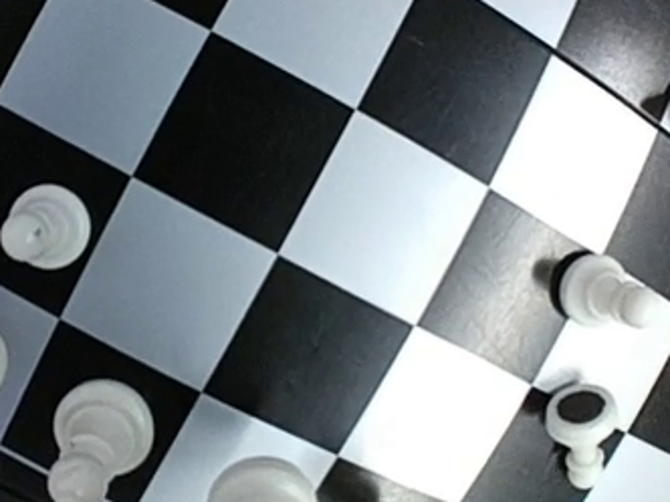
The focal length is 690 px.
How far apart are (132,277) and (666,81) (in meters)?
0.12

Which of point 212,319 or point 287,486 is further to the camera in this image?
point 212,319

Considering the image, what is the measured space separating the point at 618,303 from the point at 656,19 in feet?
0.22

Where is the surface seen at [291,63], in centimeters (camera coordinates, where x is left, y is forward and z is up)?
(0.8, 12.8, 3.6)

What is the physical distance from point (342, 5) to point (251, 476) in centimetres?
8.8

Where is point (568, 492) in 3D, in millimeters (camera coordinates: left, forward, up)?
(-56, 153, -58)

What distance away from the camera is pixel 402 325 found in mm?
139

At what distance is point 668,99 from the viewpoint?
144 mm

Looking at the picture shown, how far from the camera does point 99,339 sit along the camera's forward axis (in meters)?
0.13

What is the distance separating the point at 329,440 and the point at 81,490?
0.183 ft

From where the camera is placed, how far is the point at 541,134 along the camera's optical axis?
0.456 ft

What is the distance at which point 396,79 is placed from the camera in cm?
13.2

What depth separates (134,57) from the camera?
0.404 ft

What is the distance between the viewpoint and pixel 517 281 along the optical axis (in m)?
0.14

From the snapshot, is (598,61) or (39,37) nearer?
(39,37)

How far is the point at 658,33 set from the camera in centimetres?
14.1

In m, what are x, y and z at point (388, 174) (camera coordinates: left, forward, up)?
(-0.010, 0.134, 0.015)

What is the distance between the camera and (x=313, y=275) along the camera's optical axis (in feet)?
0.44

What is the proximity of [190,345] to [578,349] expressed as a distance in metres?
0.08

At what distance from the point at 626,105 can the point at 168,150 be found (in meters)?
0.10
